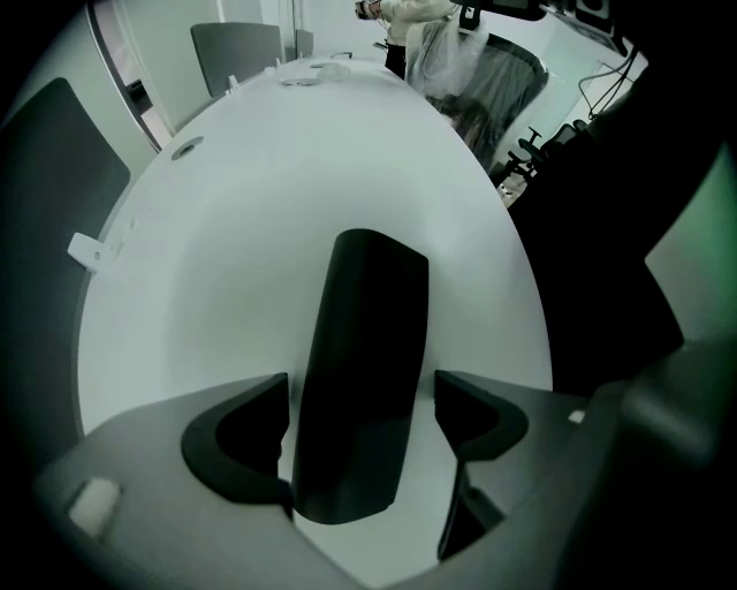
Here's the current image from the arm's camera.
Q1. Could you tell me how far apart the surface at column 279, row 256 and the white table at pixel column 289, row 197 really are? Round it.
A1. 6 centimetres

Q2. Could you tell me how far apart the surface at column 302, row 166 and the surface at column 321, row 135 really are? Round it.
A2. 8 centimetres

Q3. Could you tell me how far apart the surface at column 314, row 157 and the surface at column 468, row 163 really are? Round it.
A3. 22 centimetres

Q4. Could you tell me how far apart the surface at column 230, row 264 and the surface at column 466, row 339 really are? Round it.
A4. 19 centimetres

